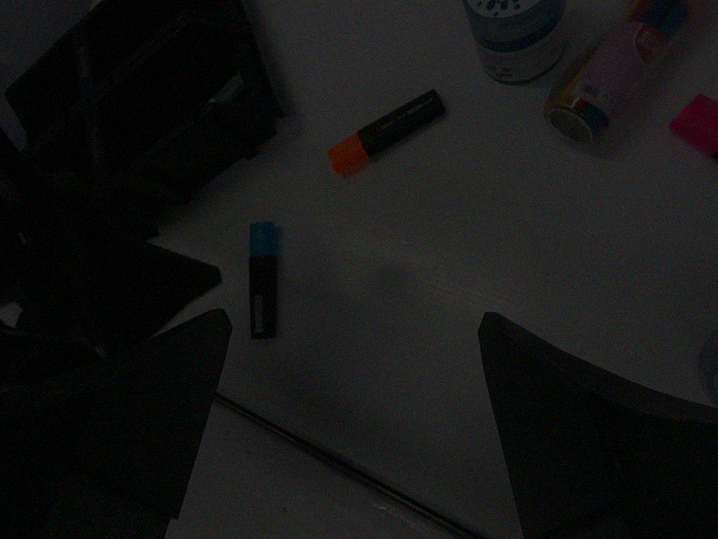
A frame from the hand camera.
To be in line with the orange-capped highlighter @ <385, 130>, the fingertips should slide 18 millimetres right.
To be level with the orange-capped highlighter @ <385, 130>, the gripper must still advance 236 millimetres.
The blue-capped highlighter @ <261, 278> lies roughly 252 millimetres from the fingertips.
